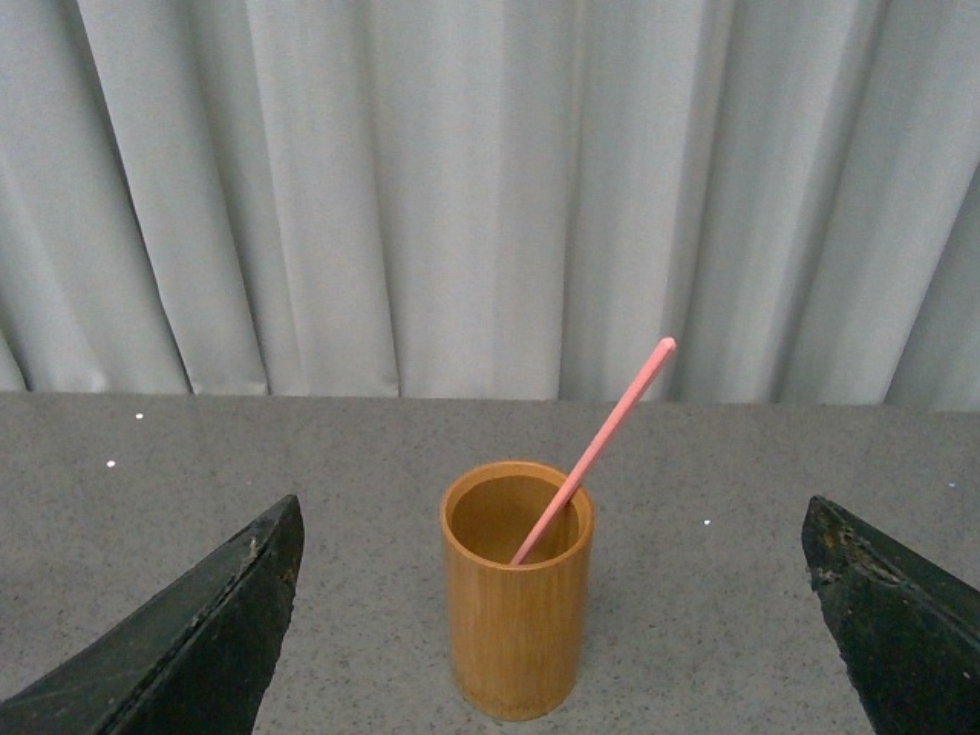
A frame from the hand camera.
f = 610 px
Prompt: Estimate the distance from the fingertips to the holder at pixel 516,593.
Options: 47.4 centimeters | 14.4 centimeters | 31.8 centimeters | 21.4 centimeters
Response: 21.4 centimeters

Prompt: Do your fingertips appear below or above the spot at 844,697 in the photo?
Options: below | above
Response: above

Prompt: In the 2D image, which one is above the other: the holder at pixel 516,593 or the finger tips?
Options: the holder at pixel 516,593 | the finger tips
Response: the finger tips

